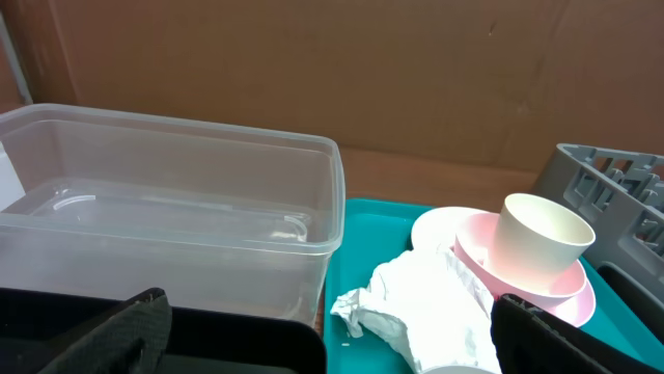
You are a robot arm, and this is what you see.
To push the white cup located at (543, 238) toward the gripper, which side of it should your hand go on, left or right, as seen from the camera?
right
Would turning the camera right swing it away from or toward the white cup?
toward
